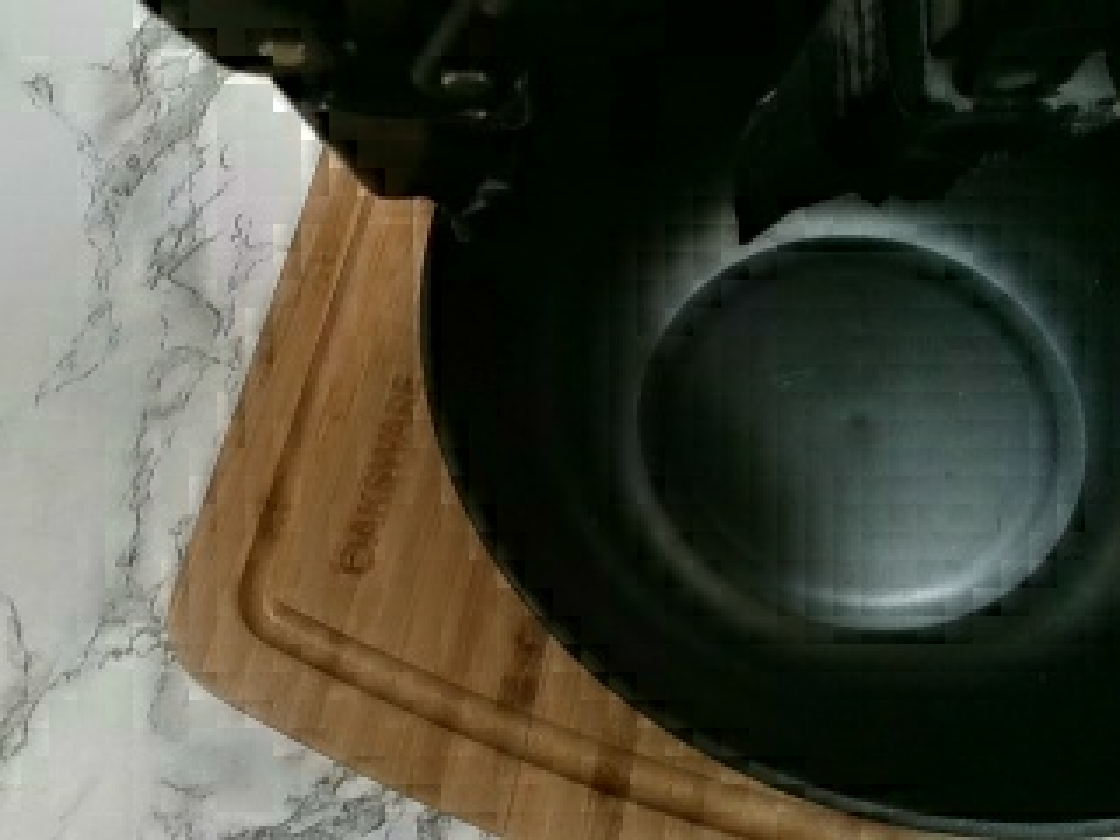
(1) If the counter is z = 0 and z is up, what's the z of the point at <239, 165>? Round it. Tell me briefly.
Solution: Relative to the counter, the height of the point at <239, 165> is 0.00 m.
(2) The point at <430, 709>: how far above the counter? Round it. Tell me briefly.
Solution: Relative to the counter, the height of the point at <430, 709> is 0.02 m.
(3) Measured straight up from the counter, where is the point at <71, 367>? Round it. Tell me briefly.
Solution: The point at <71, 367> is 0.00 m above the counter.
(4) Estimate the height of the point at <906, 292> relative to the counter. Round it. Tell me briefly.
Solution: Relative to the counter, the height of the point at <906, 292> is 0.02 m.
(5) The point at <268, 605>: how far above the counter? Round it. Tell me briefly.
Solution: Relative to the counter, the height of the point at <268, 605> is 0.02 m.
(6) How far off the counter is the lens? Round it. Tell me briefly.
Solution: The camera is 0.25 m above the counter.
